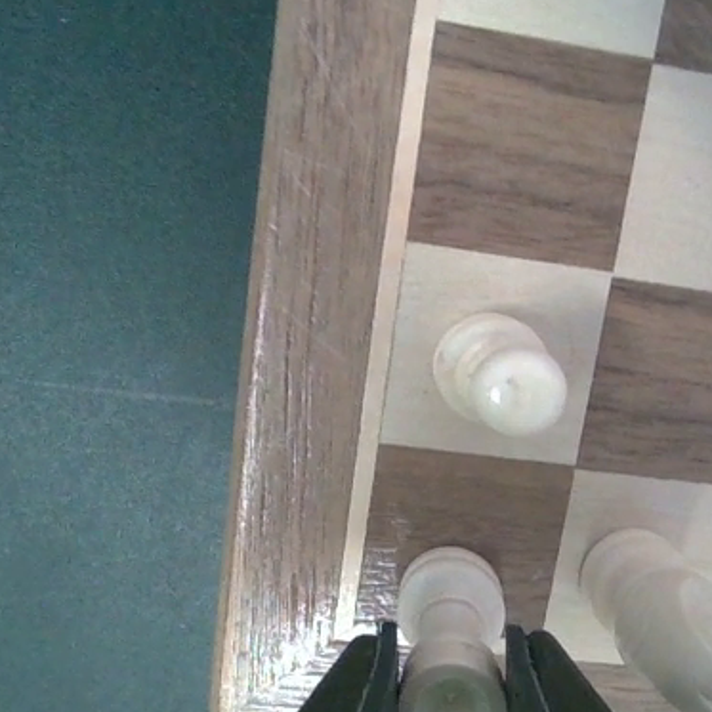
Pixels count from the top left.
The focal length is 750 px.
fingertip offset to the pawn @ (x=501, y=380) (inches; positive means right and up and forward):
[+0.2, +1.5, +0.2]
